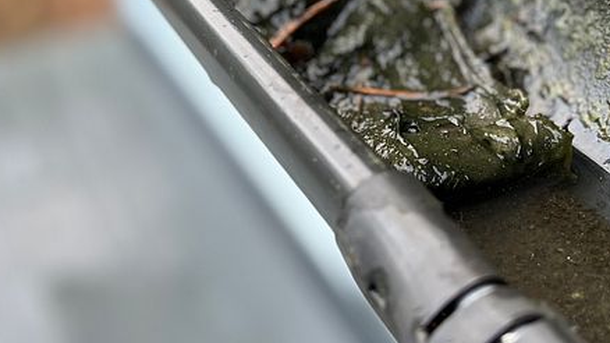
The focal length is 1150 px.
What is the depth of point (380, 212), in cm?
28.7
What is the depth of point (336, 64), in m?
0.395
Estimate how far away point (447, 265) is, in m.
0.275
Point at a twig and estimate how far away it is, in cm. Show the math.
Location: (401, 92)
Edge pixels: (329, 89), (472, 88)
Apparent size = sqrt((472 - 329)**2 + (89 - 88)**2) = 143 px
Actual size ~ 4.7 cm
Depth = focal length * actual size / apparent size = 1150 * 4.7 / 143 = 37.8 cm
